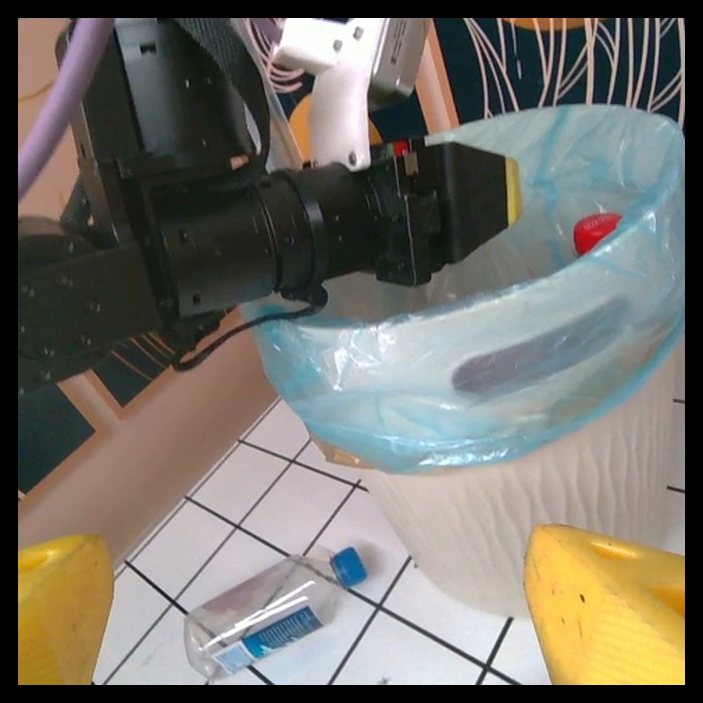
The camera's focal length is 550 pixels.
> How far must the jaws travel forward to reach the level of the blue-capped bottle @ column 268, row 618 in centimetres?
About 23.9 centimeters along the axis.
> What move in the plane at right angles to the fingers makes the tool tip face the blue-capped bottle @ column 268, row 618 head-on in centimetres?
About 3.1 centimeters left and 32.2 centimeters down.
